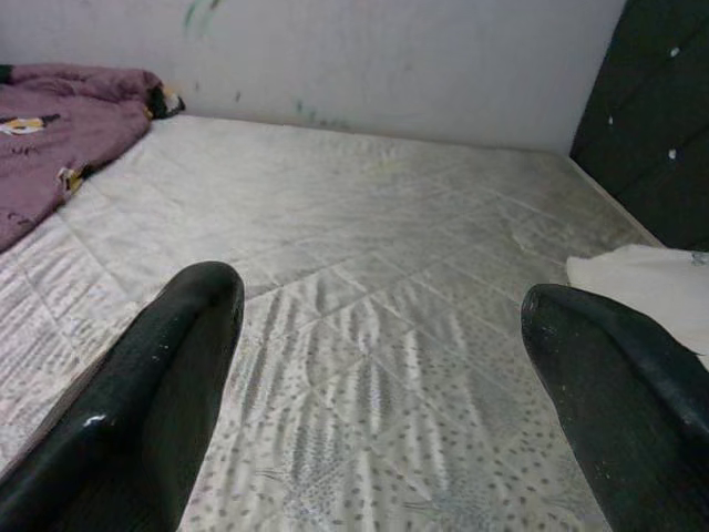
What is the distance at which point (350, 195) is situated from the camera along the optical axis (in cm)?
102.9

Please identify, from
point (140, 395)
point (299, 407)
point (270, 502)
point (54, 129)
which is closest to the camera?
point (140, 395)

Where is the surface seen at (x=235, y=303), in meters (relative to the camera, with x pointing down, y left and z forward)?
(0.008, 0.027, 0.099)

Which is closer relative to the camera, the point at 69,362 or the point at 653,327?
the point at 653,327

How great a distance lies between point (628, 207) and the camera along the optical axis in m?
1.097

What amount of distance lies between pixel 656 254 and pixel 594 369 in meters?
0.750

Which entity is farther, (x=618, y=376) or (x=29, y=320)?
(x=29, y=320)

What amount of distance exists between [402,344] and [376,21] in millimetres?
989

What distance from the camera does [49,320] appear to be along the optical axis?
0.616m

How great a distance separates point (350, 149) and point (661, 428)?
1261 millimetres

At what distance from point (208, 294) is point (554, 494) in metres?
0.518

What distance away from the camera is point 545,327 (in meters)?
0.094

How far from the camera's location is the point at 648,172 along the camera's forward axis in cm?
103.8

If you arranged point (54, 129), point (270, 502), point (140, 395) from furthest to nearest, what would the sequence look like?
point (54, 129) → point (270, 502) → point (140, 395)

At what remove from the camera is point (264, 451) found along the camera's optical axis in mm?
485

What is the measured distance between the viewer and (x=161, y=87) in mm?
1277

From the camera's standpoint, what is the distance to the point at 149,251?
775mm

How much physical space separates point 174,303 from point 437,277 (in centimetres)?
73.6

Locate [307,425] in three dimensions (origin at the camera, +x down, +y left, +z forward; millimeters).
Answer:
(183, 57, 517)

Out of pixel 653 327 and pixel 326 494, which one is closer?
pixel 653 327

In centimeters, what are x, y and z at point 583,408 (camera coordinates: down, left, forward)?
(2.6, -4.1, 8.1)

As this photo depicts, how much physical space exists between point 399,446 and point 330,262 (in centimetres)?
37.0

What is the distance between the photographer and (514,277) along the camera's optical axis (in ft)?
2.704
